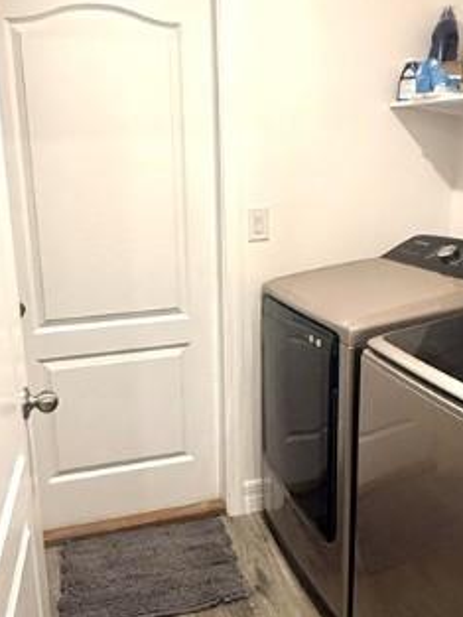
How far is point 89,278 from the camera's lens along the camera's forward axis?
2155mm

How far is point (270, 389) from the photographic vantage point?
2188 millimetres

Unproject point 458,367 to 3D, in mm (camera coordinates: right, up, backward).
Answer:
(470, -123, -1307)

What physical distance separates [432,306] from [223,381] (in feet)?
2.95

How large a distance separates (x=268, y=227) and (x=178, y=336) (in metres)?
0.53

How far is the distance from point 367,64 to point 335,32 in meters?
0.16

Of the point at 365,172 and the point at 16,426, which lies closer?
the point at 16,426

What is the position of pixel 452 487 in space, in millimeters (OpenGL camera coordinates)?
(434, -356, -1243)

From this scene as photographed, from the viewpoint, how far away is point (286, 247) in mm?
2266

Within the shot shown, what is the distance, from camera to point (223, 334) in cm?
228

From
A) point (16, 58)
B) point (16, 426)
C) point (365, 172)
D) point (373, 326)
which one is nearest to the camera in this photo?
point (16, 426)

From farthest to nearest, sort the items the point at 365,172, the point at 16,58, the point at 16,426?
the point at 365,172, the point at 16,58, the point at 16,426

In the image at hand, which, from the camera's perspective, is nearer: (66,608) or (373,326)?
(373,326)

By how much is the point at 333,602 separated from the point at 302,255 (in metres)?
1.16

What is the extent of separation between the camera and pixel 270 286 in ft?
7.01

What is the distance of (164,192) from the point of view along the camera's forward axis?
218cm

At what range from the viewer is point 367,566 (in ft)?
5.32

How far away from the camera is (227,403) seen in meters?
2.33

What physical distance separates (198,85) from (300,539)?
1581mm

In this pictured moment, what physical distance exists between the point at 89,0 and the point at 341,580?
1953 millimetres

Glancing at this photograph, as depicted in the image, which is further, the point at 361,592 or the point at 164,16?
the point at 164,16

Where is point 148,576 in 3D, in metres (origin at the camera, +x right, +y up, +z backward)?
(-0.29, -0.92, -2.11)

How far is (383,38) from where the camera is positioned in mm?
2211
